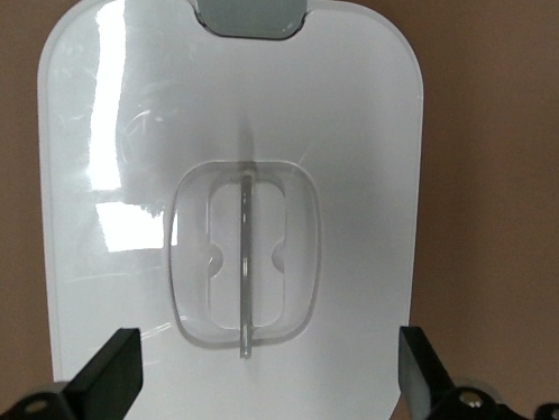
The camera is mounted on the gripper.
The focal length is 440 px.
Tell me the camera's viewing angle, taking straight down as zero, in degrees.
17
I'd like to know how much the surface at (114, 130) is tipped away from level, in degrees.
2
